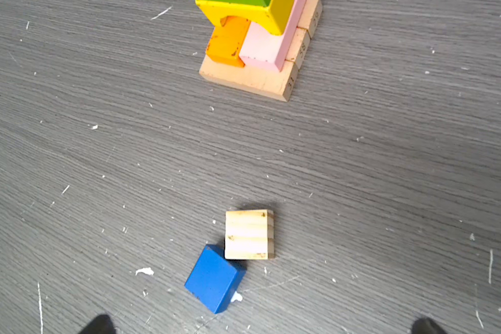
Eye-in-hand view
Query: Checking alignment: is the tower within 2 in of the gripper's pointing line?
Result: Yes
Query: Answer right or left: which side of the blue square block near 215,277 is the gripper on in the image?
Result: Right
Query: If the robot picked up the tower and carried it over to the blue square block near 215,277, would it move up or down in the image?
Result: Down
